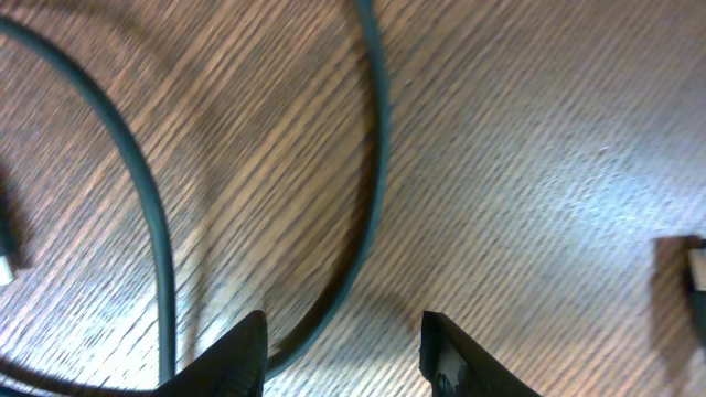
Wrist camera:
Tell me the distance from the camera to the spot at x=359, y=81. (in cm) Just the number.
9

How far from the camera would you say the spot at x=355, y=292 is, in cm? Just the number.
10

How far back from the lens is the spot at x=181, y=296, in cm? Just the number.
10

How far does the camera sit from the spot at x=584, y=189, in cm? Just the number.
10

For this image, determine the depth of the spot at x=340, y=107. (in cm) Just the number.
9

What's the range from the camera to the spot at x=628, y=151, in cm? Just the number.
10

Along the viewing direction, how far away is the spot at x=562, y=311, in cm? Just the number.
11

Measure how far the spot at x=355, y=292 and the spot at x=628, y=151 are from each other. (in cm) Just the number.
9

